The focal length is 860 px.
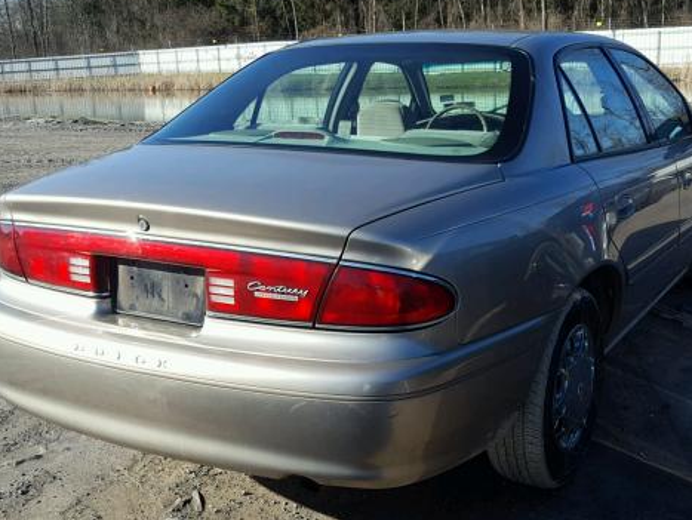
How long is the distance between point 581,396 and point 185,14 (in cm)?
8019

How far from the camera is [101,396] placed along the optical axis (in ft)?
8.61

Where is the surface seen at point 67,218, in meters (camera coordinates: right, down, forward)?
(-0.88, -0.13, 2.75)

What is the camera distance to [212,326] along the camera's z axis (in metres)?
2.48

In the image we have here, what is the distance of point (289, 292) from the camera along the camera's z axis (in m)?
2.37

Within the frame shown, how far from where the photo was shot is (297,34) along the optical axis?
69.5 m

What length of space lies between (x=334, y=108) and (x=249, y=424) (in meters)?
1.77

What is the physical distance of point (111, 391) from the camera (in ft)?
8.51

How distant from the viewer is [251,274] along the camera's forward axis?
241 centimetres

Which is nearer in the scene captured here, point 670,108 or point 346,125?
point 346,125

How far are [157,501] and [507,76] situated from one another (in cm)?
208

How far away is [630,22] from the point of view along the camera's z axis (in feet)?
191

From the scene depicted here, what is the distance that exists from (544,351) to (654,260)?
4.65ft

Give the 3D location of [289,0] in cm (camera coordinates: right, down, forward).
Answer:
(-457, -2112, 7025)

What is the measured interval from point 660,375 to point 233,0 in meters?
73.0

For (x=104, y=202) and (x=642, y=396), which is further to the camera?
(x=642, y=396)

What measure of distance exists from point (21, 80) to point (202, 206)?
187 ft

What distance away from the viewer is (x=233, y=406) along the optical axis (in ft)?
7.83

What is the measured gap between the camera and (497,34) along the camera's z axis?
3707 mm

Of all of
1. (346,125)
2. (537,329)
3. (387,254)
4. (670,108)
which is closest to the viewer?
(387,254)

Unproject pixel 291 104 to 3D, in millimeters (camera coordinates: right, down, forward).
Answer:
(-242, -688, 3813)

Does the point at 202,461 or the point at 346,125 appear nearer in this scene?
the point at 202,461

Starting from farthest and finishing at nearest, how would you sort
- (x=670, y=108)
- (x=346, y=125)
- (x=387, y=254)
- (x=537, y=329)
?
(x=670, y=108)
(x=346, y=125)
(x=537, y=329)
(x=387, y=254)
